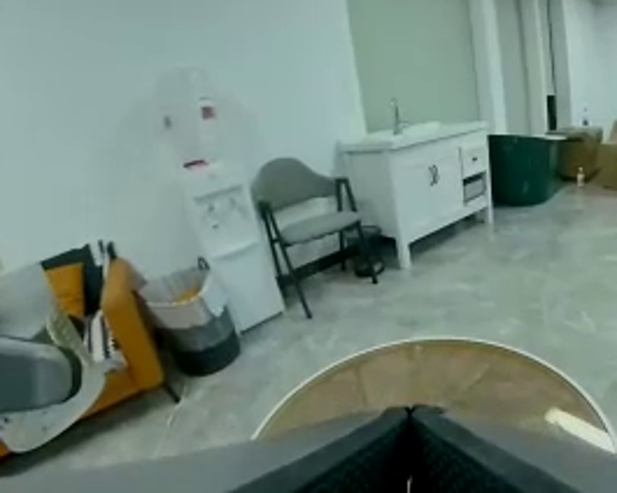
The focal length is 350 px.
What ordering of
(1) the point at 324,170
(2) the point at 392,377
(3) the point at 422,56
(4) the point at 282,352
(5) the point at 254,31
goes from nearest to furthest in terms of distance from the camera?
(2) the point at 392,377, (4) the point at 282,352, (5) the point at 254,31, (1) the point at 324,170, (3) the point at 422,56

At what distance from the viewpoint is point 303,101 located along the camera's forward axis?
2.14m

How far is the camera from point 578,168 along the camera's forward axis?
2.88 m

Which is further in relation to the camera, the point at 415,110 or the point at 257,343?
the point at 415,110

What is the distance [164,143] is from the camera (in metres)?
1.82

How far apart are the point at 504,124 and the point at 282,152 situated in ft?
7.87

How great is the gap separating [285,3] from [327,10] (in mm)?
291

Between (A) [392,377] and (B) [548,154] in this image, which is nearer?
(A) [392,377]

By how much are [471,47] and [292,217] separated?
251.6 cm

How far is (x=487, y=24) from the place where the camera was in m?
2.73

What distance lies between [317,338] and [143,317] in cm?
81.3

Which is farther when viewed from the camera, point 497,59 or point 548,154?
point 497,59

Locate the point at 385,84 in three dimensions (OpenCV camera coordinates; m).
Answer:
(0.554, -1.276, 2.582)

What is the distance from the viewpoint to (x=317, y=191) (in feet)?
7.05

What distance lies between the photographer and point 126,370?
1.33m

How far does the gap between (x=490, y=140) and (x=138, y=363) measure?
2.76m

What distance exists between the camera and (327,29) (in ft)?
6.87

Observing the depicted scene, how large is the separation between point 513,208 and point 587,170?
46.57 inches

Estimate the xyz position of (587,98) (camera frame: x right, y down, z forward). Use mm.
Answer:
(3886, -2189, 3774)

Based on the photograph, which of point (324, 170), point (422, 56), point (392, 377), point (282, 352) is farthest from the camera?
point (422, 56)

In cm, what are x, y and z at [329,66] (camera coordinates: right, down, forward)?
(9.1, -116.5, 216.3)

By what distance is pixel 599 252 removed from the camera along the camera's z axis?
165.6 centimetres

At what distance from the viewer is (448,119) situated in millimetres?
2955
